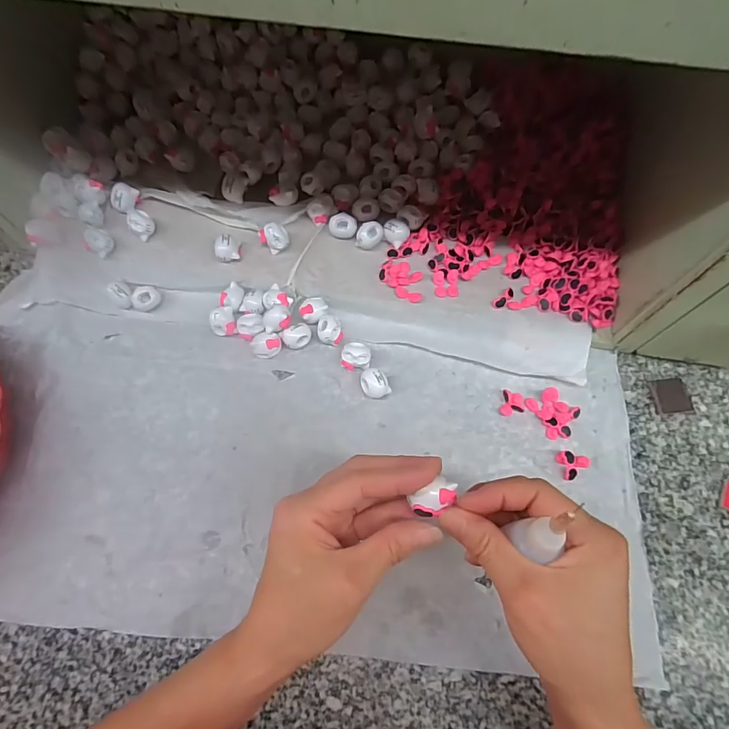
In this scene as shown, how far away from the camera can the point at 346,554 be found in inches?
8.12

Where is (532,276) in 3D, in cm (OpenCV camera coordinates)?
(15.1, -7.7, 39.5)

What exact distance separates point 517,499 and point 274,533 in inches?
5.05

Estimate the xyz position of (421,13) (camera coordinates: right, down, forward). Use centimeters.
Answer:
(2.2, -14.0, 18.1)

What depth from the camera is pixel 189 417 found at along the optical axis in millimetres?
355

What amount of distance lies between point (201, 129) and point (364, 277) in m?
0.24

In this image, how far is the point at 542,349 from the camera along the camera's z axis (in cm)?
37.7

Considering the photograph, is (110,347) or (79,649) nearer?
(79,649)

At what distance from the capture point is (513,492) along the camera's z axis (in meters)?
0.22

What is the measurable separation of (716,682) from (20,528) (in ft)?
1.70

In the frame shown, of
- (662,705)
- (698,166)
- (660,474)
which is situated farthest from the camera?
(698,166)

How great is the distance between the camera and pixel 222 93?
466 mm

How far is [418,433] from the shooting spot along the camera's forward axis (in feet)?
1.16

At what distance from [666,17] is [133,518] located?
0.41m

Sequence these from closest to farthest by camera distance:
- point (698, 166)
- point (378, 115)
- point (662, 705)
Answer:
point (662, 705) → point (698, 166) → point (378, 115)

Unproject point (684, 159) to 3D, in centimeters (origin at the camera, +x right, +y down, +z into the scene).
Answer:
(27.7, -17.6, 39.3)

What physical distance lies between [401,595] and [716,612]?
0.23 metres

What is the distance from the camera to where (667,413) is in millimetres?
367

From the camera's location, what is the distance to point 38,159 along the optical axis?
41.3cm

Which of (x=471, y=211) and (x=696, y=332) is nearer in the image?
(x=696, y=332)

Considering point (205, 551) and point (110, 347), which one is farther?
point (110, 347)

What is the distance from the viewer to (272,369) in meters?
0.37

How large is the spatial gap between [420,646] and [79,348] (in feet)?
1.23
